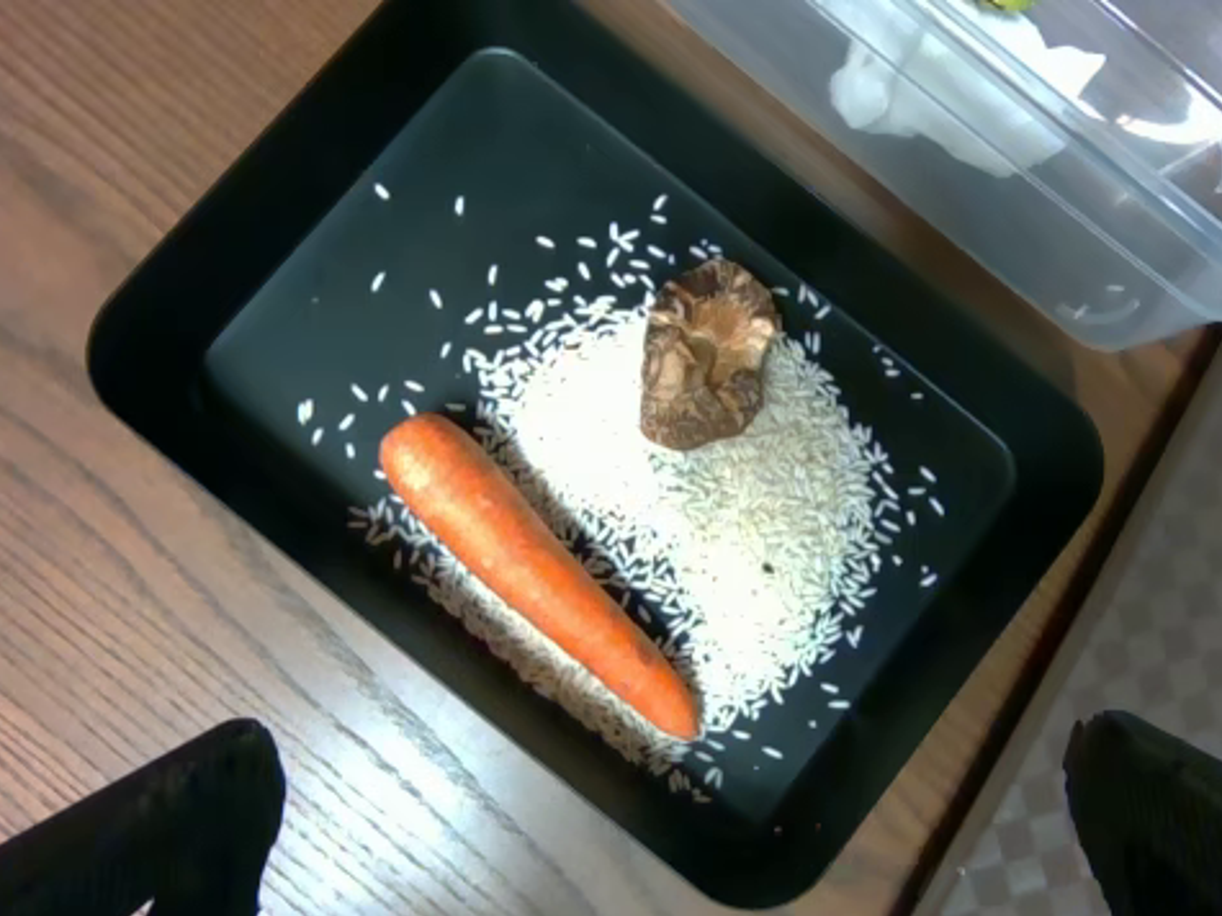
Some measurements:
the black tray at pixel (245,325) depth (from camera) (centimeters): 28.4
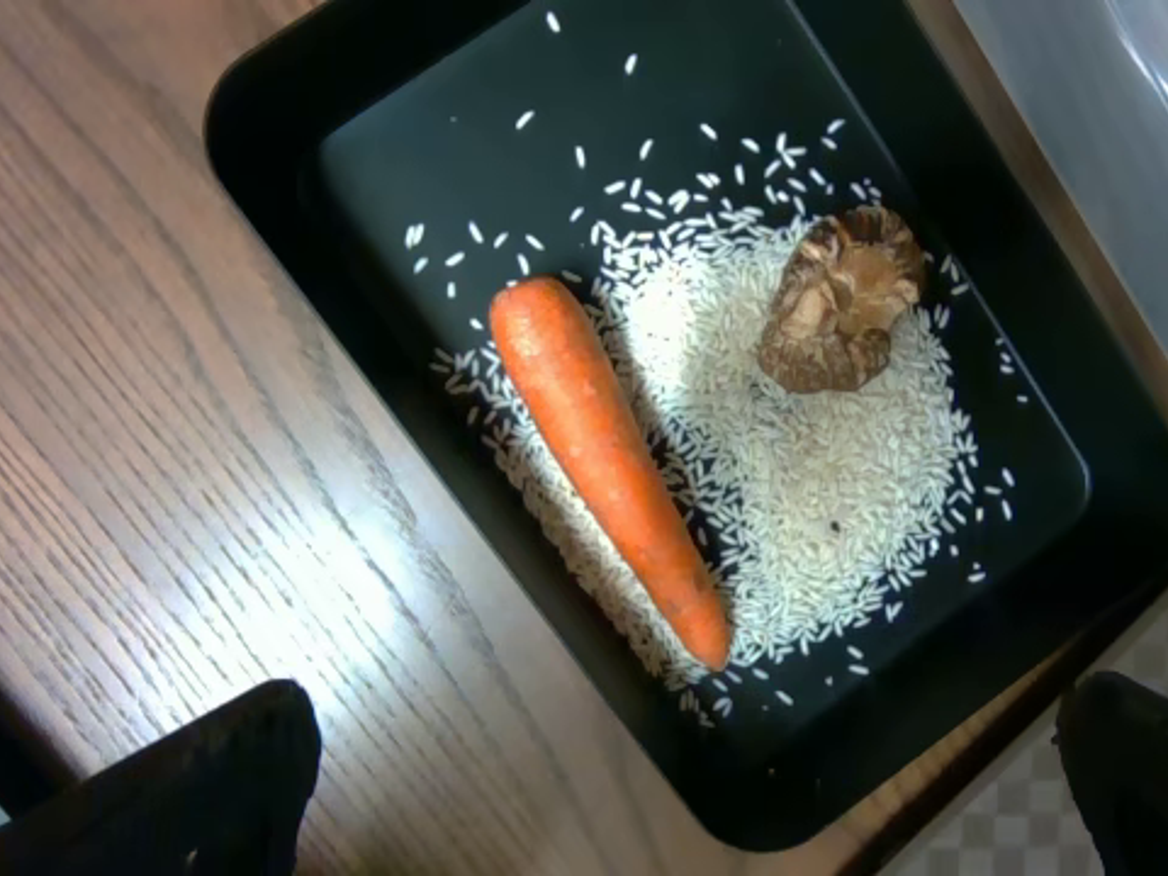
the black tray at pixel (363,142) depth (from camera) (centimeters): 24.6
